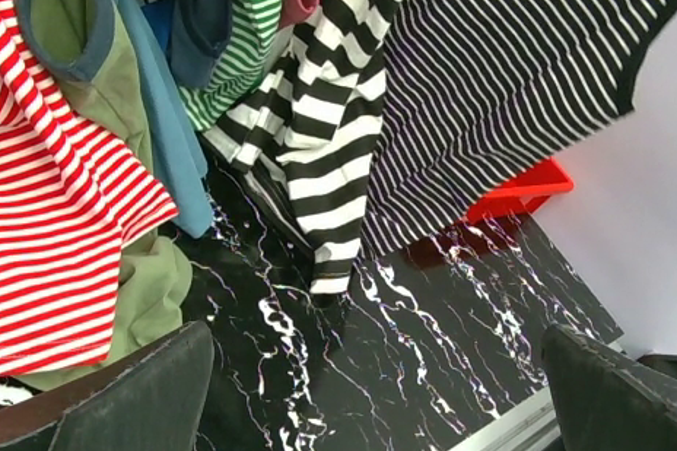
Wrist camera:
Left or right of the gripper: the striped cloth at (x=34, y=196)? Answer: To line up with the striped cloth at (x=34, y=196), the gripper must shift left.
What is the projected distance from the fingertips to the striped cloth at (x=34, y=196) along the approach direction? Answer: The fingertips would come level with the striped cloth at (x=34, y=196) after a forward move of 0.19 meters.
